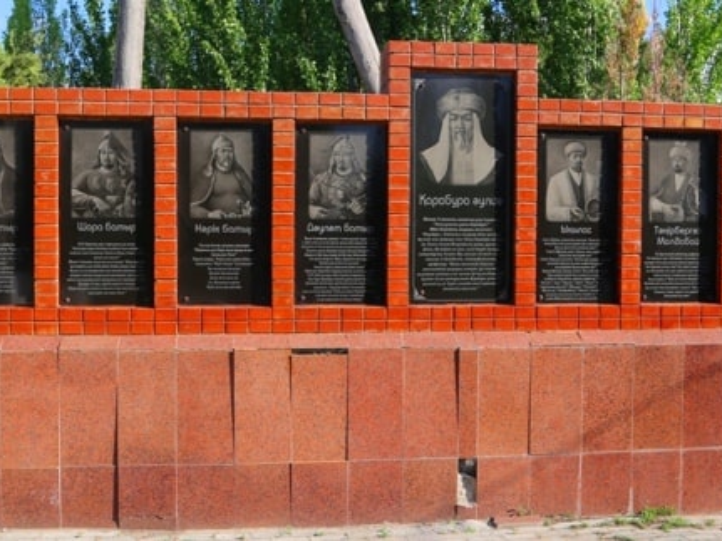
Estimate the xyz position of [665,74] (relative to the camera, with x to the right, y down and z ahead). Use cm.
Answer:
(454, -292, 1655)

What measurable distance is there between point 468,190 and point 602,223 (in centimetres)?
89

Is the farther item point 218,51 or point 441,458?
point 218,51

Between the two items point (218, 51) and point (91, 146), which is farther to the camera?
point (218, 51)

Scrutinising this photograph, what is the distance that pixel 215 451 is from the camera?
21.3 ft

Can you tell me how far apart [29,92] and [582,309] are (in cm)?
351

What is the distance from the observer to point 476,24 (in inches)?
658

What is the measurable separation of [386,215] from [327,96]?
30.7 inches

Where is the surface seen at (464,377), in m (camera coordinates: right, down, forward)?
(0.62, 0.64, 6.64)

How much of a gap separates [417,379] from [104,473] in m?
1.88

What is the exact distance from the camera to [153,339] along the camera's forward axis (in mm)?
6526

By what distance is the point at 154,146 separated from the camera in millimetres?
6491

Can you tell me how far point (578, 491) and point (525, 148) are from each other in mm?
2116

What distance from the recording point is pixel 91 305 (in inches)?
258

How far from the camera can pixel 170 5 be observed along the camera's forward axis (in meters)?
19.2

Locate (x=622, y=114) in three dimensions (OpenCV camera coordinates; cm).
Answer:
(161, -96, 686)

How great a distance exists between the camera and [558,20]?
17122mm

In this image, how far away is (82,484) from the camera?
6.43 metres

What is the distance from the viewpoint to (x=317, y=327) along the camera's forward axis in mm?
6643

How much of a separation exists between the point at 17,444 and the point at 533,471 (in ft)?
9.90

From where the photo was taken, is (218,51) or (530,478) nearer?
(530,478)
